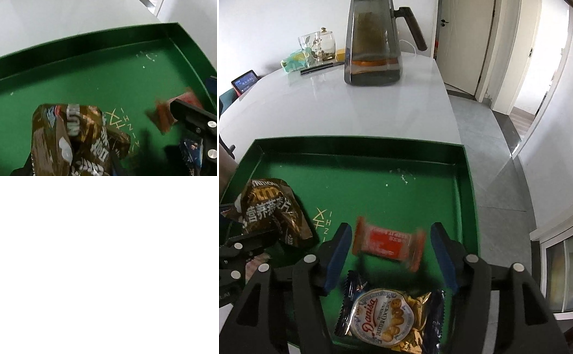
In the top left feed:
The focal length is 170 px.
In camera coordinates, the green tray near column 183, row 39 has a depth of 23 cm.
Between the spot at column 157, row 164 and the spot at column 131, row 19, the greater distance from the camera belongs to the spot at column 131, row 19.
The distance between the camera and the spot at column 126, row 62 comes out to 21 cm.
